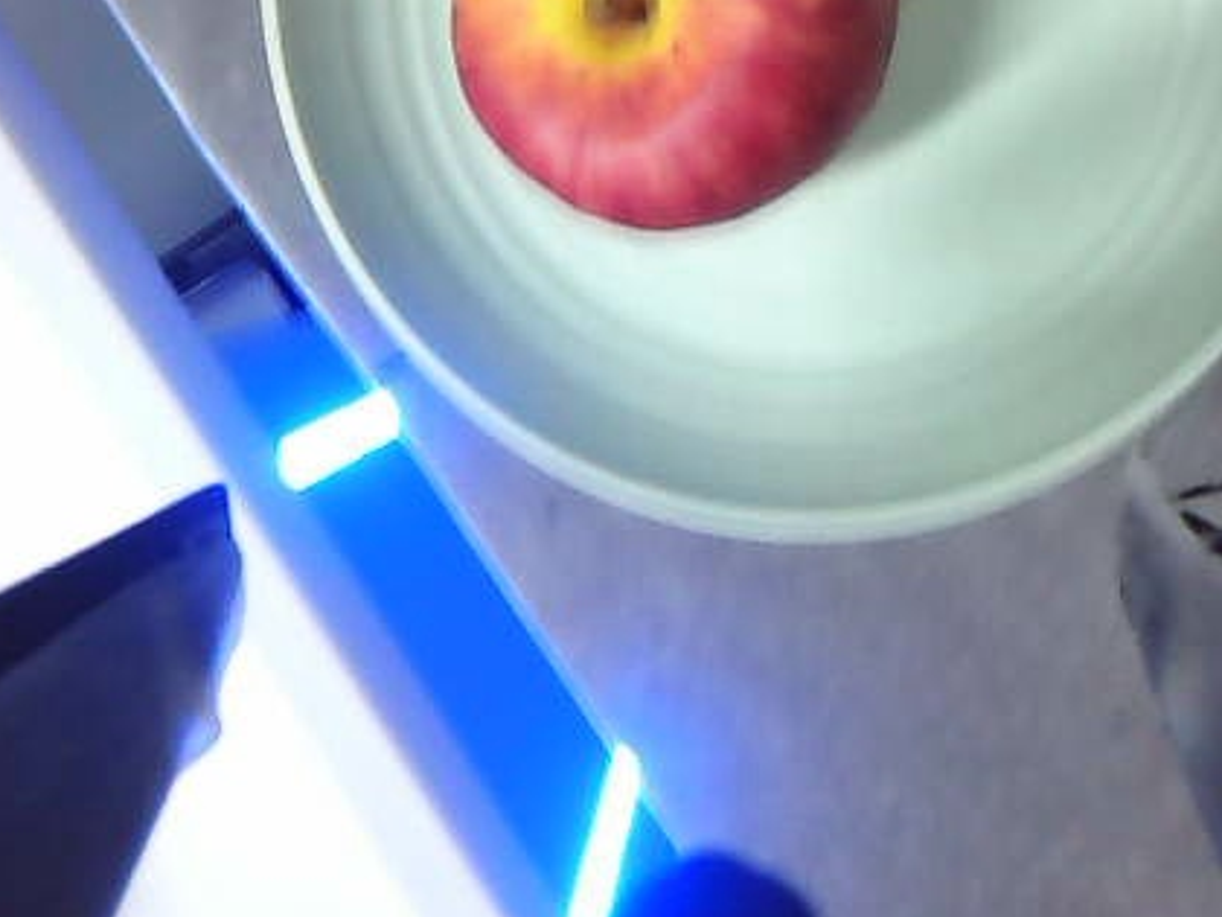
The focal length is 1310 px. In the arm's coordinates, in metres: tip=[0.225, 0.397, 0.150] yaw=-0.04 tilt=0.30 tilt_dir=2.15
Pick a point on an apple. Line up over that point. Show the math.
Apple: at (676, 4)
Going straight down, the gripper lands at: (802, 316)
Error right in the image ≈ -0.014 m
Error up in the image ≈ 0.057 m
Image right, in the arm's axes = (cos(yaw), sin(yaw)) = (cos(-0.04), sin(-0.04)) = (0.999, -0.040)
Image up, in the arm's axes = (-sin(yaw), cos(yaw)) = (0.040, 0.999)
Move = error right · image right + error up · image up = -0.014 · (0.999, -0.040) + 0.057 · (0.040, 0.999) = (-0.012, 0.058) m
New position = tip + move = (0.225, 0.397) + (-0.012, 0.058) = (0.213, 0.455) m
Distance to move = √((-0.012)² + 0.058²) = 0.059 m
Already lined up (within 0.02 m)? 0.059 ≥ 0.02, so no
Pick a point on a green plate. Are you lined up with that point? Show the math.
Green plate: at (1107, 278)
Going straight down, the gripper lands at: (802, 316)
Error right in the image ≈ 0.058 m
Error up in the image ≈ 0.011 m
Image right, in the arm's axes = (cos(yaw), sin(yaw)) = (cos(-0.04), sin(-0.04)) = (0.999, -0.040)
Image up, in the arm's axes = (-sin(yaw), cos(yaw)) = (0.040, 0.999)
Move = error right · image right + error up · image up = 0.058 · (0.999, -0.040) + 0.011 · (0.040, 0.999) = (0.058, 0.009) m
New position = tip + move = (0.225, 0.397) + (0.058, 0.009) = (0.283, 0.406) m
Distance to move = √(0.058² + 0.009²) = 0.059 m
Lined up (within 0.02 m)? 0.059 ≥ 0.02, so no
